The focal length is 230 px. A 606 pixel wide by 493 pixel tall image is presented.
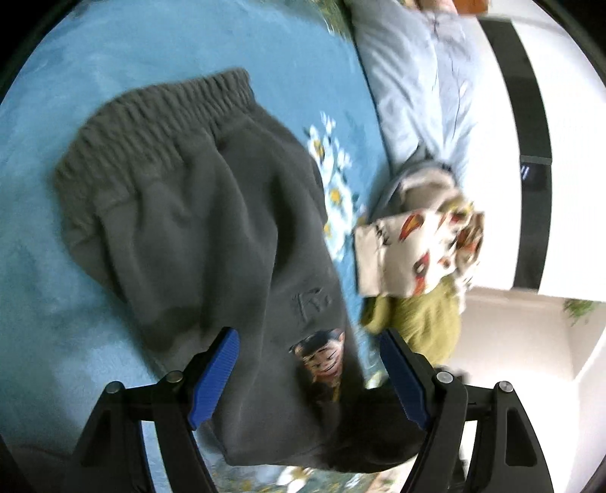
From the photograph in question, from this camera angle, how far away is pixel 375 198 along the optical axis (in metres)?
0.369

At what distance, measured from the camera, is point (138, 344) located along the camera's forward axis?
0.386ft

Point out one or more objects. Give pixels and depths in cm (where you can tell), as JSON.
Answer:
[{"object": "pale blue pillow", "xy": [416, 83], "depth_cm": 31.8}, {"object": "olive knit", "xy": [420, 322], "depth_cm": 35.9}, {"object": "blue floral bedspread", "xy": [76, 322]}]

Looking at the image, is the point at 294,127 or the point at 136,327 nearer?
the point at 136,327

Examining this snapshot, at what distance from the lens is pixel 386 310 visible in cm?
36.0

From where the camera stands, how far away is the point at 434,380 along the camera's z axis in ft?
0.226

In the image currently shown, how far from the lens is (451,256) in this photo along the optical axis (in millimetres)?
406

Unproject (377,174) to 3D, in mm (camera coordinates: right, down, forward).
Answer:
(122, -161, 369)

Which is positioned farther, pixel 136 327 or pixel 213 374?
pixel 136 327

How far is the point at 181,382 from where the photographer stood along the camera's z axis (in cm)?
6.8

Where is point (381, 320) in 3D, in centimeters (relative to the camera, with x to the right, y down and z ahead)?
(12.3, 8.7, 36.3)

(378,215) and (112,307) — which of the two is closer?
(112,307)

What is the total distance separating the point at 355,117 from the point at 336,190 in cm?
14.6

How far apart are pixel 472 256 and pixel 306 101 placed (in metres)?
0.428

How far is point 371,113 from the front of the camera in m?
0.346

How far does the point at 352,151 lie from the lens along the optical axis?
30.3 centimetres

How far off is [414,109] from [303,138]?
322mm

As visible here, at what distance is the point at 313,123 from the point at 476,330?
2267 millimetres
